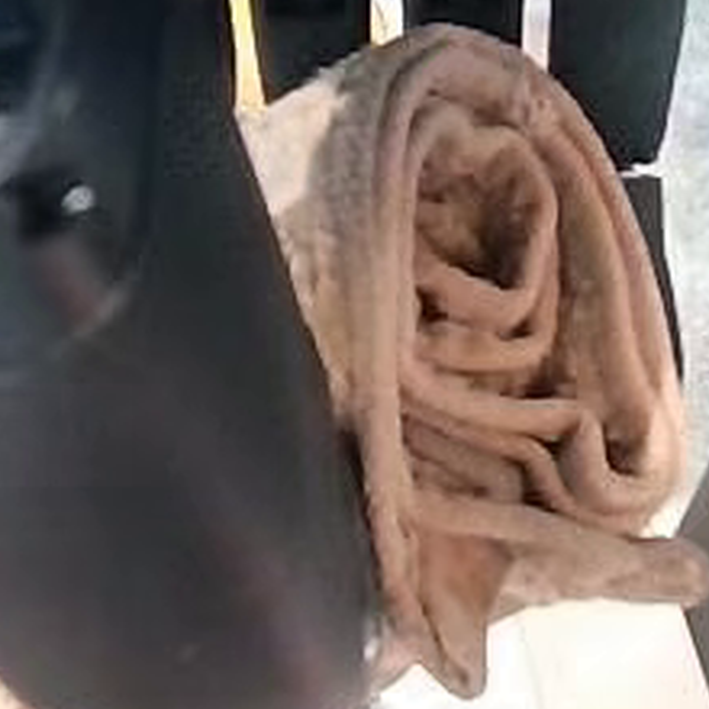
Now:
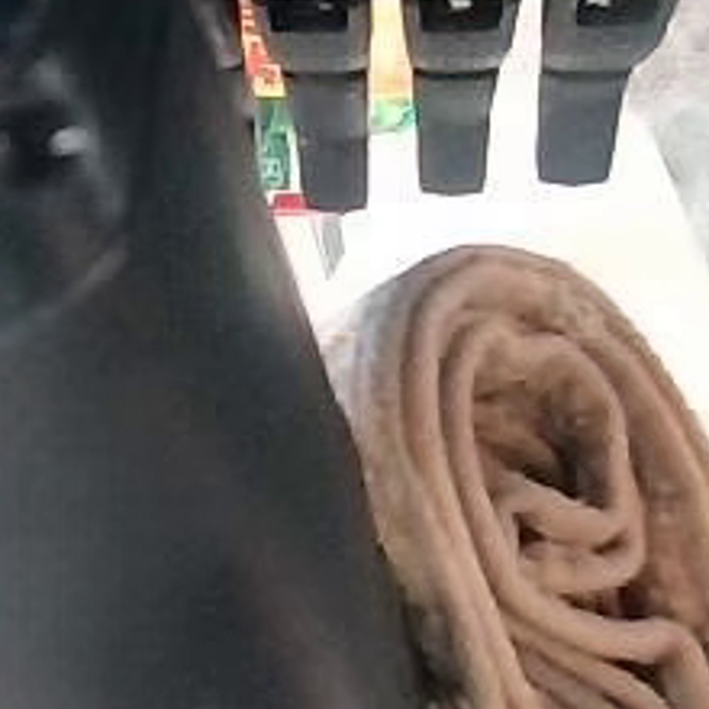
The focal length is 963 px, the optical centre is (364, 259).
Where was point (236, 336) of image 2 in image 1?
on the gripper
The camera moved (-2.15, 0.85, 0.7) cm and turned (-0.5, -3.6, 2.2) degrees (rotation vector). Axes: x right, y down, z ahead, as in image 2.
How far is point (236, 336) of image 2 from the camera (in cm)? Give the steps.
Same point in image 1: it moves with the camera, so can't triangulate
Depth ≈ 6.5 cm
